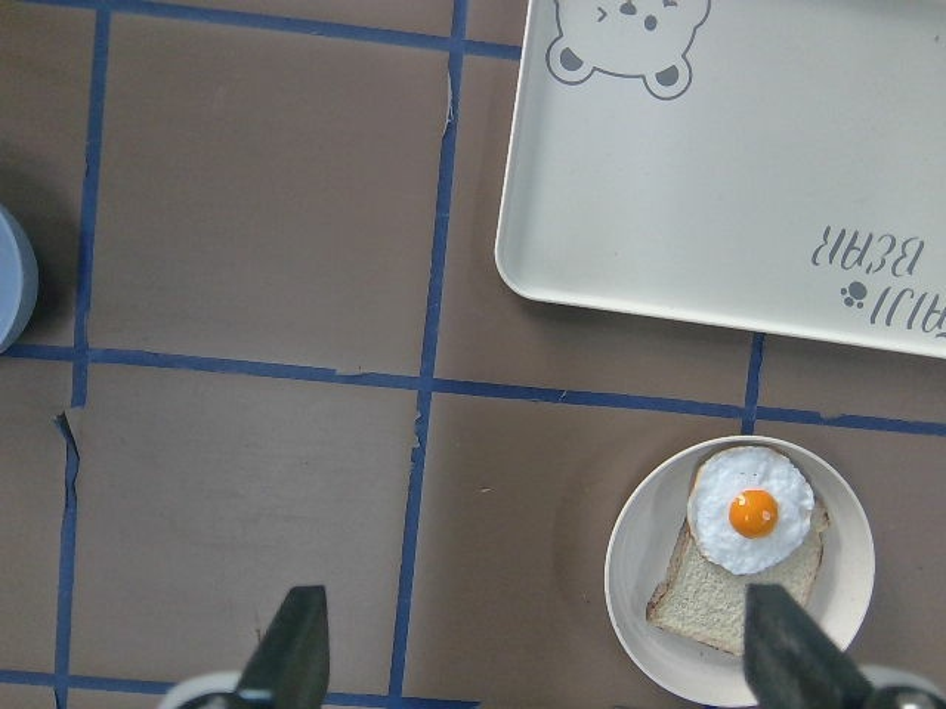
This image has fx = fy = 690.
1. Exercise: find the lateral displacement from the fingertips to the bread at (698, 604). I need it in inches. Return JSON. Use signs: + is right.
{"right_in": 5.7}
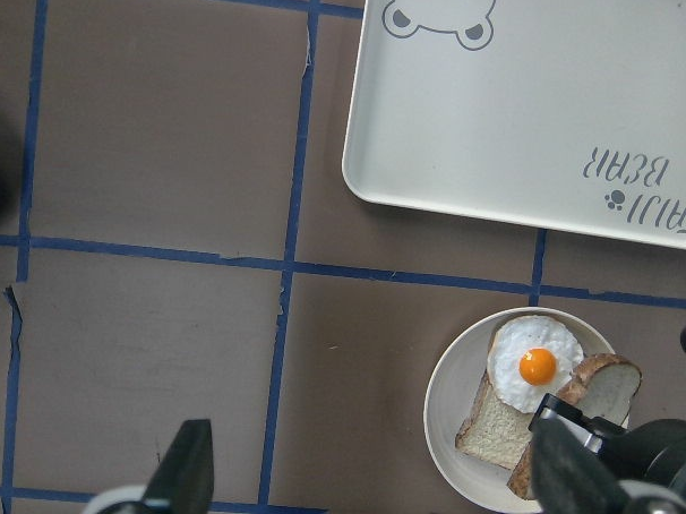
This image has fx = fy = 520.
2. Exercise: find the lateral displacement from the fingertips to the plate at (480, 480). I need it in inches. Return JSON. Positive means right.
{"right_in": 5.3}
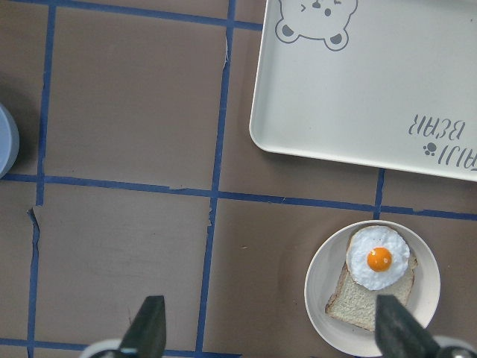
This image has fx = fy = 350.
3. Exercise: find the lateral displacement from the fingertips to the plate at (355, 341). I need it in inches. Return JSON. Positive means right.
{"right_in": 6.1}
